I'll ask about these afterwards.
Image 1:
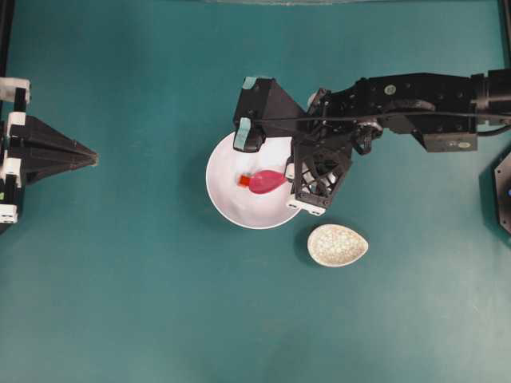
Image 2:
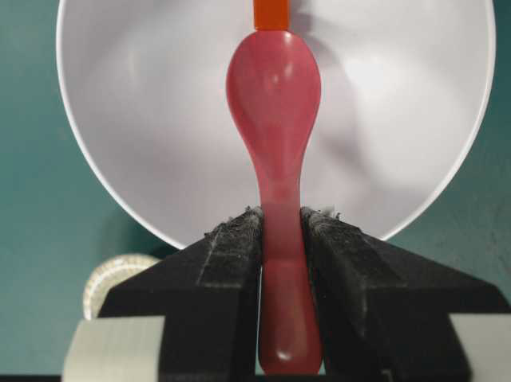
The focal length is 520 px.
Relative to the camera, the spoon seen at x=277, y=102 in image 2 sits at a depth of 0.16 metres.
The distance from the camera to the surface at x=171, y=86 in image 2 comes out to 0.23 metres.
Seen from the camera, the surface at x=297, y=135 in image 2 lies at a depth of 0.16 metres.
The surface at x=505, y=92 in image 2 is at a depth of 0.23 metres.
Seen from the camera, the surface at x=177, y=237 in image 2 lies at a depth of 0.21 metres.
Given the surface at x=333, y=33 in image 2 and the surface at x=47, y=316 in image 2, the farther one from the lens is the surface at x=47, y=316 in image 2.
